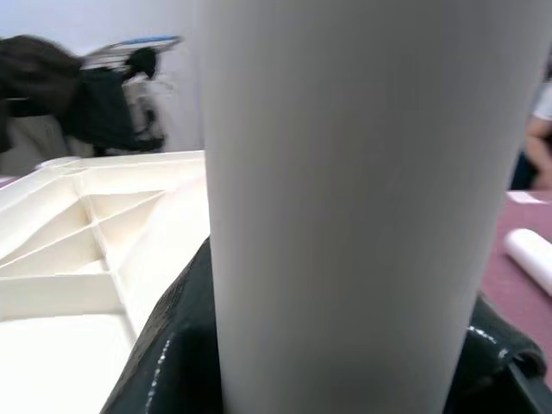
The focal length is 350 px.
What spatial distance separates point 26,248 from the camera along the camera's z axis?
0.255 meters

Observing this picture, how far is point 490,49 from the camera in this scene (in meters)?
0.042

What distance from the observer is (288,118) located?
4.6 cm

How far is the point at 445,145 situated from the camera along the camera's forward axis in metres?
0.045

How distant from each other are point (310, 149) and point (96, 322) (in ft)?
0.741

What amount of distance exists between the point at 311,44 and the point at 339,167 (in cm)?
1.6

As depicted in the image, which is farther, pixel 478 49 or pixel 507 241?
pixel 507 241

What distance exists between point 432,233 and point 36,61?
1033 mm

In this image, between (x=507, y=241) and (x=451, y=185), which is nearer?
(x=451, y=185)

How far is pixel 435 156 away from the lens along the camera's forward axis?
0.149ft

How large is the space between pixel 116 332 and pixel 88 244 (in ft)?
0.306

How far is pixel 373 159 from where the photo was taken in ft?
0.149

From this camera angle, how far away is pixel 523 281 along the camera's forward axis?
9.34 inches

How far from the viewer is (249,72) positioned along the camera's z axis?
1.85 inches

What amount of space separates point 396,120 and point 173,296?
0.047 m

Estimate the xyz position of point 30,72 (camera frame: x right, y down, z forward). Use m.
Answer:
(-0.578, -0.303, 0.825)

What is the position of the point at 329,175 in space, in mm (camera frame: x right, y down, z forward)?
(8, -3, 47)

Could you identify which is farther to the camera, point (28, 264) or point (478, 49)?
point (28, 264)

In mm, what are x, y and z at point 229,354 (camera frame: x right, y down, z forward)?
(-7, 25, 56)

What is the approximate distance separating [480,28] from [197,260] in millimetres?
60

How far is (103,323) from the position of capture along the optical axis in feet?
0.713
